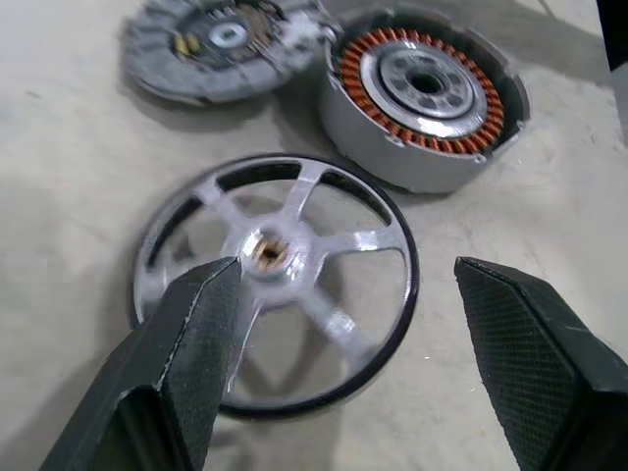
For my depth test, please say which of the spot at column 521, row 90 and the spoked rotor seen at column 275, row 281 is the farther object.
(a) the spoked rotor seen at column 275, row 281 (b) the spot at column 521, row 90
b

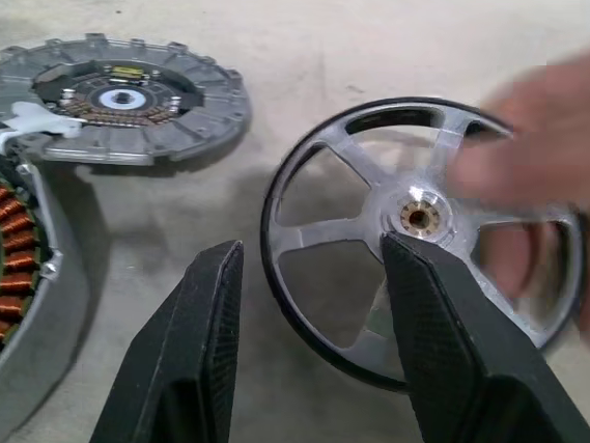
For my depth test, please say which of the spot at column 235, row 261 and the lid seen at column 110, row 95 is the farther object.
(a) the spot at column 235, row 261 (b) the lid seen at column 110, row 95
b

